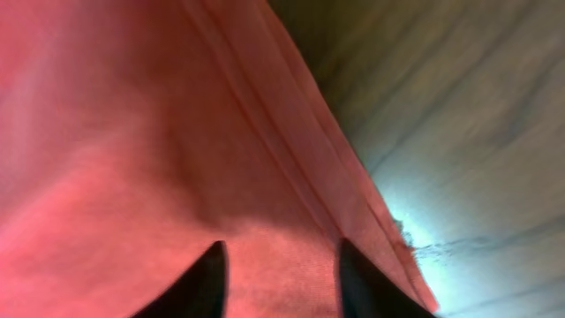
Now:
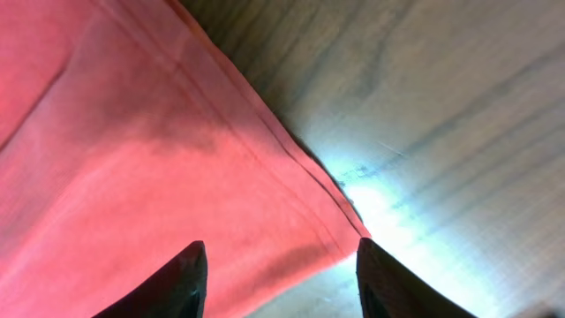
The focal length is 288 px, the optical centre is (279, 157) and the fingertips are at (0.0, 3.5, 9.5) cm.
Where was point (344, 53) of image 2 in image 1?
[482, 87]
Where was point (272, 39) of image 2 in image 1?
[384, 62]
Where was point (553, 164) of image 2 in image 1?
out of view
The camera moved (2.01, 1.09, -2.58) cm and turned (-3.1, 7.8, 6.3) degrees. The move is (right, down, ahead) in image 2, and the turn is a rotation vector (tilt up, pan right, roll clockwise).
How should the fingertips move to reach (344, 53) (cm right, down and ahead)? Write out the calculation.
In image 1: (482, 87)
Lens distortion: small
Corrected for the turn = (482, 87) rotated by (3.1, -7.8, -6.3) degrees = (422, 58)
Parallax in x = 422 - 344 = 78 px
Pixels from centre = 422 - 279 = 143 px
Depth = (focal length * move right - pixels from centre * move ahead) / parallax = (288 * 2.01 - 143 * (-2.58)) / 78 = (578.88 - (-368.94)) / 78 = 947.82 / 78 = 12.2 cm
Right of the camera = (x - centre x) * depth / focal length = (344 - 279) * 12.2 / 288 = 2.8 cm
Down from the camera = (y - centre y) * depth / focal length = (53 - 157) * 12.2 / 288 = -4.4 cm
From the fingertips = (right, down, depth) - fingertips = (2.8, -4.4, 12.2) - (0.0, 3.5, 9.5) = (2.8, -7.9, 2.7) cm
Between the fingers? no
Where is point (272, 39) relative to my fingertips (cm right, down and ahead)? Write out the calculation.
In image 1: (384, 62)
Lens distortion: small
Corrected for the turn = (384, 62) rotated by (3.1, -7.8, -6.3) degrees = (332, 40)
Parallax in x = 332 - 272 = 60 px
Pixels from centre = 332 - 279 = 53 px
Depth = (focal length * move right - pixels from centre * move ahead) / parallax = (288 * 2.01 - 53 * (-2.58)) / 60 = (578.88 - (-136.74)) / 60 = 715.62 / 60 = 11.9 cm
Right of the camera = (x - centre x) * depth / focal length = (272 - 279) * 11.9 / 288 = -0.3 cm
Down from the camera = (y - centre y) * depth / focal length = (39 - 157) * 11.9 / 288 = -4.9 cm
From the fingertips = (right, down, depth) - fingertips = (-0.3, -4.9, 11.9) - (0.0, 3.5, 9.5) = (-0.3, -8.4, 2.4) cm
Between the fingers? no
